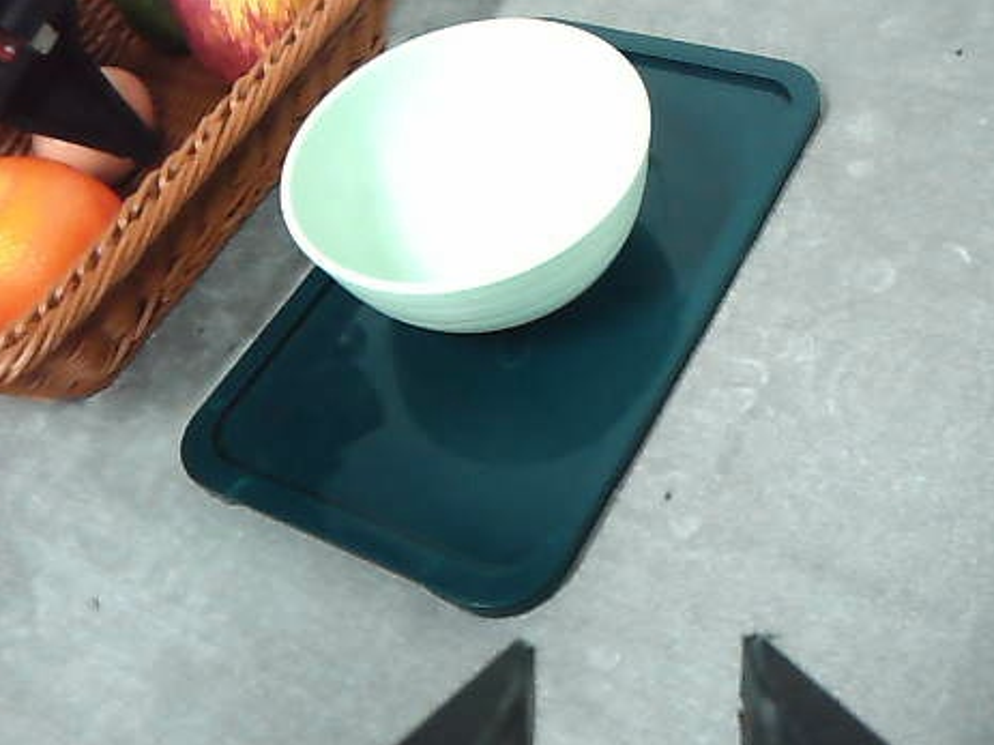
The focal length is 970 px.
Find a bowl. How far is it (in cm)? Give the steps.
Location: (466, 177)
Edges: (288, 154), (642, 191)
Size in the image = √((642 - 288)² + (191 - 154)²) = 356 px
Real size ≈ 13.0 cm
Depth = focal length × real size / size in the image = 970 × 13.0 / 356 = 35.4 cm
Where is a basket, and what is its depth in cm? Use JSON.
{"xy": [226, 134], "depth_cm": 37.2}
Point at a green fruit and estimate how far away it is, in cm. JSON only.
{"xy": [140, 5], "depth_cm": 44.2}
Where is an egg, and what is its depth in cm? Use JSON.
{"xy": [89, 159], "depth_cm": 41.3}
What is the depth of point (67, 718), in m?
0.321
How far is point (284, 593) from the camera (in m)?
0.332
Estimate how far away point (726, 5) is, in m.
0.456
